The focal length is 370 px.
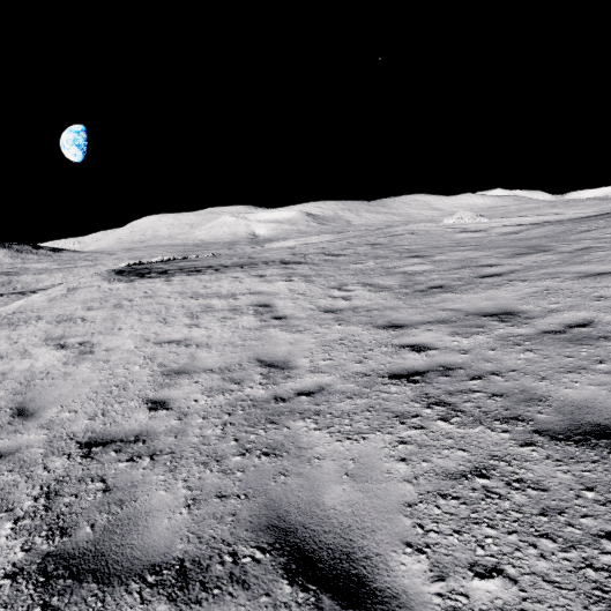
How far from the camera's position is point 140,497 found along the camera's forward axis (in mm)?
3438

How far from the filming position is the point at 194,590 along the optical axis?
2410 millimetres

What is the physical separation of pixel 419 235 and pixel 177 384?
1634 cm

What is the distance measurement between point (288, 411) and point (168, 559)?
2.27 meters

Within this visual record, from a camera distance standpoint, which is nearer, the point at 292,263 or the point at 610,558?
the point at 610,558

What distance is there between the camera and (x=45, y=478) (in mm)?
3981

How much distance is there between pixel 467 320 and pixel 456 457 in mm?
4149

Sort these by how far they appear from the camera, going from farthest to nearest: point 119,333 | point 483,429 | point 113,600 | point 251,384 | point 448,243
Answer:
point 448,243 > point 119,333 > point 251,384 > point 483,429 > point 113,600

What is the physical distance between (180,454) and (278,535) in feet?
5.82

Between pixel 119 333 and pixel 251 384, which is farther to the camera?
pixel 119 333

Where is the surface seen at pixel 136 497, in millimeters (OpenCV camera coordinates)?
(-1579, 1777, 3446)

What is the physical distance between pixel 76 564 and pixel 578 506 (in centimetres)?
351

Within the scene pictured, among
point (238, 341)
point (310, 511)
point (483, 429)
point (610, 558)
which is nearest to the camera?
point (610, 558)

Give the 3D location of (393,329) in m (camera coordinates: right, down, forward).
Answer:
(1.61, 0.44, 7.03)

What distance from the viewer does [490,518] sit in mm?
2594

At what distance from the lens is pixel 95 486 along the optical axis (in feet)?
12.1

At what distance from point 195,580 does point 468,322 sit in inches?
229

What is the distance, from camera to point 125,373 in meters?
7.01

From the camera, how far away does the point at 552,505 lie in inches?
102

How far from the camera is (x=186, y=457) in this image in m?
4.01

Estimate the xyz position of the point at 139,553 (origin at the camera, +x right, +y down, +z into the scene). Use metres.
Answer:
(-1.24, 1.84, 2.77)

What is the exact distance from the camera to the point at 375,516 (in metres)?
2.80
